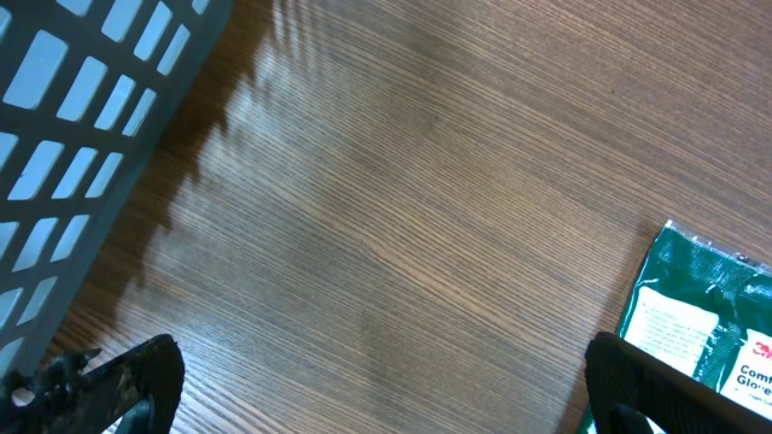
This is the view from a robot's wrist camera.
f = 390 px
Q: Operator check: the green glove pack at 695,321 left or right of TCP?
A: right
Q: Along the tool's pointing axis, how far past the tip is the green glove pack at 695,321? (Unit: cm)
A: 12.3 cm
